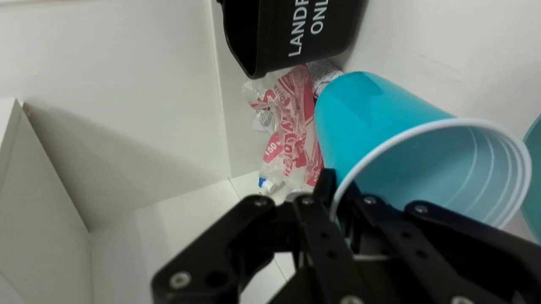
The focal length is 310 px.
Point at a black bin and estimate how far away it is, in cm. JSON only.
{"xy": [284, 33], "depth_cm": 38.8}
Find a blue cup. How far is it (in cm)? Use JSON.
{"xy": [417, 153], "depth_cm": 19.6}
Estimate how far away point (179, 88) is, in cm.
66.9
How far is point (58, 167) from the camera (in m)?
0.630
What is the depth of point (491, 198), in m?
0.166
